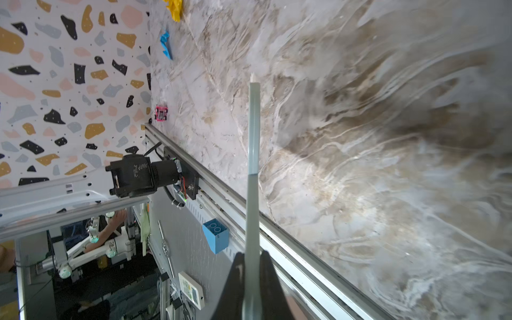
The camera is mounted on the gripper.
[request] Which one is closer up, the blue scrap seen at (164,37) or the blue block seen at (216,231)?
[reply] The blue block.
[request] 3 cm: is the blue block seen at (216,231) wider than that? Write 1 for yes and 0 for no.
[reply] 1
